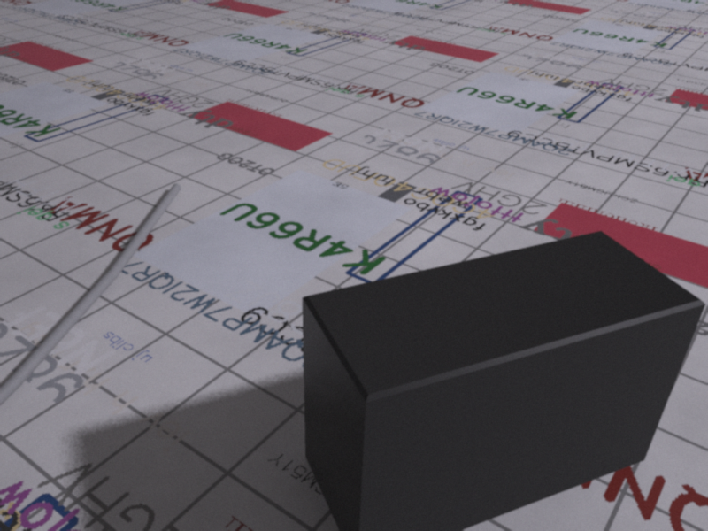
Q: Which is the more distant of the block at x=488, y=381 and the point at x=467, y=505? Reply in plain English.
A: Between the block at x=488, y=381 and the point at x=467, y=505, the object deeper in the scene is the point at x=467, y=505.
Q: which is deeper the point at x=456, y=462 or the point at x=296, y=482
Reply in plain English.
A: In this photo, of the point at x=456, y=462 and the point at x=296, y=482, the more distant one is the point at x=296, y=482.
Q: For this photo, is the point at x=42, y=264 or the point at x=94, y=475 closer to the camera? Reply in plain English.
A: Of the point at x=42, y=264 and the point at x=94, y=475, the shallower in depth is the point at x=94, y=475.
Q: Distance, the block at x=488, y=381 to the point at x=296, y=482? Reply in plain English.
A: The Euclidean distance from the block at x=488, y=381 to the point at x=296, y=482 measures 3.0 inches.
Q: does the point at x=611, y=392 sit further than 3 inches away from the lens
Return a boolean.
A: true
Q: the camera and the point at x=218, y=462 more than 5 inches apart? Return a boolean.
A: true
